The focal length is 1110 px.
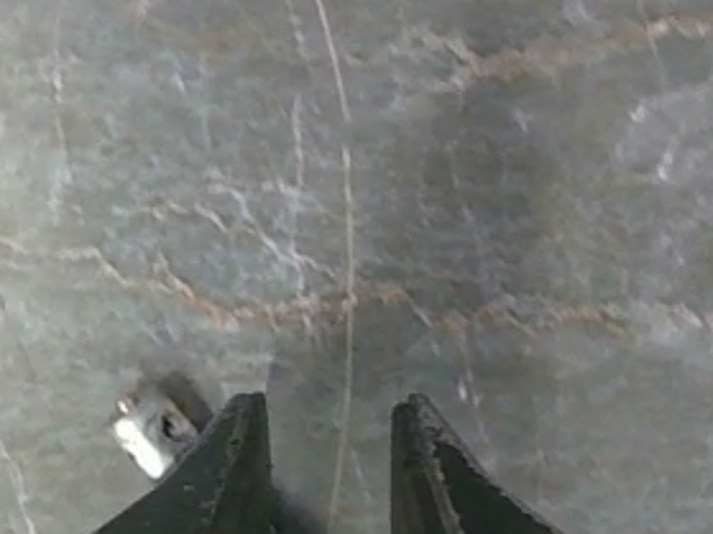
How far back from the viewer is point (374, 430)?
6.27 inches

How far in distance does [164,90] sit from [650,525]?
0.094m

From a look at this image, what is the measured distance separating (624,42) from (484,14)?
0.062ft

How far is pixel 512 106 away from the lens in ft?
0.486

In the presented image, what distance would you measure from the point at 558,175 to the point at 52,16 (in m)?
0.070

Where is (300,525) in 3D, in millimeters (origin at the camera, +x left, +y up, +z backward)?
(8, -38, -163)

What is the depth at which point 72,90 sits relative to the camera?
14.7 cm

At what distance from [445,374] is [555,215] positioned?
2.7cm

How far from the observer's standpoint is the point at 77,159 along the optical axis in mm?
149

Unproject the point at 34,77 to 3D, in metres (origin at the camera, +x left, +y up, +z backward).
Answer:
(0.043, 0.025, -0.147)

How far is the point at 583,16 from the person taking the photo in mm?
145

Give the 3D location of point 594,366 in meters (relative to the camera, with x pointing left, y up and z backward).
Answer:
(-0.034, -0.014, -0.157)

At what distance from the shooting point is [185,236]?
5.99 inches

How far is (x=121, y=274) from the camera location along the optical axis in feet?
0.504

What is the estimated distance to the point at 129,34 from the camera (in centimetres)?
14.5

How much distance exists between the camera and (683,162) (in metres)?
0.150

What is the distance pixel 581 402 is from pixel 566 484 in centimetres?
1.3
